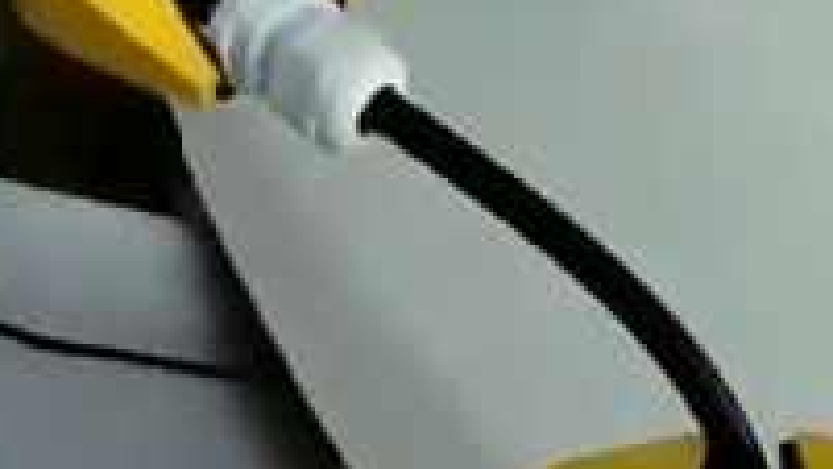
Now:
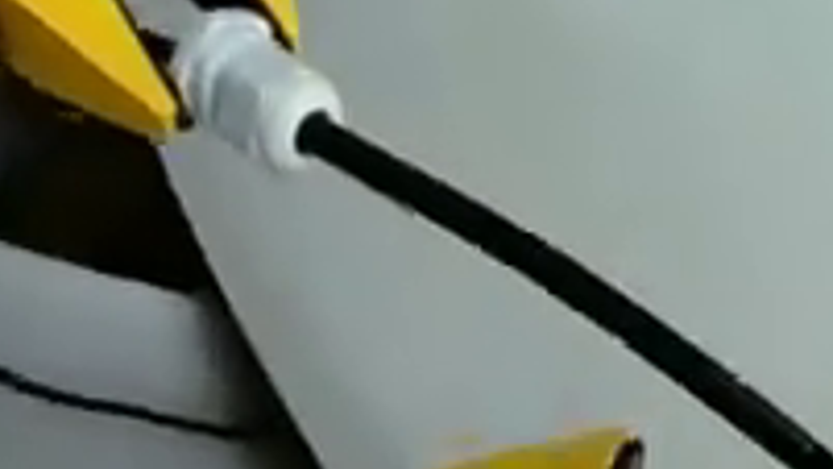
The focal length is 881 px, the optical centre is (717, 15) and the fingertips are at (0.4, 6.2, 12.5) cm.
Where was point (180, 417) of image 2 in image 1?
[167, 357]
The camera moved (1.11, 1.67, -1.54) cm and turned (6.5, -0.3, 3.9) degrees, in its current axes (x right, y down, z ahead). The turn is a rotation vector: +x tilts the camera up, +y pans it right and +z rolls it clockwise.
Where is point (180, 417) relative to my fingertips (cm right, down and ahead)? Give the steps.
Match in image 1: (167, 357)
Lens distortion: too large to triangulate
Depth by eye ≈ 25.9 cm
Right of the camera ≈ -20.1 cm
Down from the camera ≈ 15.0 cm
From the fingertips = (right, down, depth) − fingertips = (-20.1, 15.0, 25.9) − (0.4, 6.2, 12.5) = (-20.5, 8.8, 13.4) cm
Would the fingertips close on that exact spot? no
